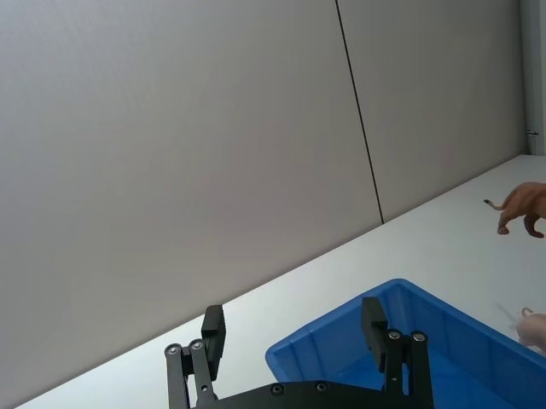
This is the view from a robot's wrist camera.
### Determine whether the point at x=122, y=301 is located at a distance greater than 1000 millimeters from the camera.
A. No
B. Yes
A

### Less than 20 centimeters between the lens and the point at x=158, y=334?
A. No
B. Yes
A

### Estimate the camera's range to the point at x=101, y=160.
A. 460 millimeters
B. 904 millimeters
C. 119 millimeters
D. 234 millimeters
A

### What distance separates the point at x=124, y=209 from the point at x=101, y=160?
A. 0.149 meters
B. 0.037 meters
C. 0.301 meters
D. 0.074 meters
D

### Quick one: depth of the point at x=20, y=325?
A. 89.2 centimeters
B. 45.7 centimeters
B

